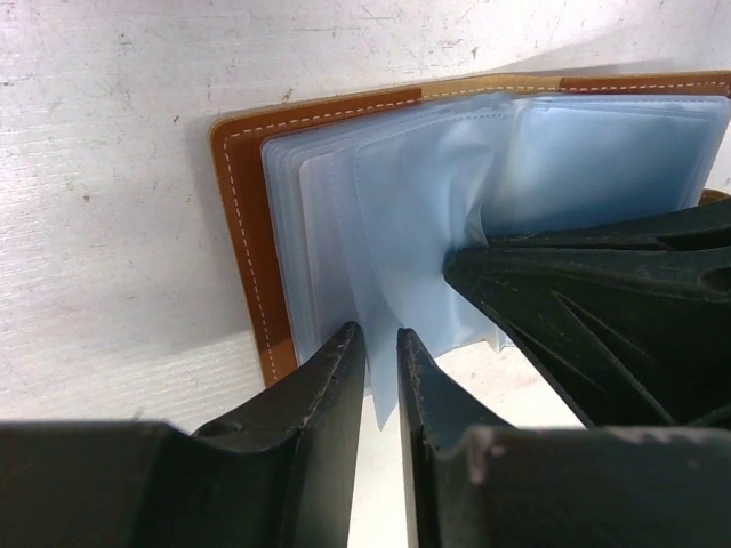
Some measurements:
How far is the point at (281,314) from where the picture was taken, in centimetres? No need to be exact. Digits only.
16

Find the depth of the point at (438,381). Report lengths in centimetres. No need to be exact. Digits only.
10

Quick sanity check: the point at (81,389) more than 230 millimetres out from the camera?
no

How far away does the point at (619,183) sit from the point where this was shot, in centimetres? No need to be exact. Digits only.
16

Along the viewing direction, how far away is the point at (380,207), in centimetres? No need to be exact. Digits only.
15

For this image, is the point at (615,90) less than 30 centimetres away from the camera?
yes

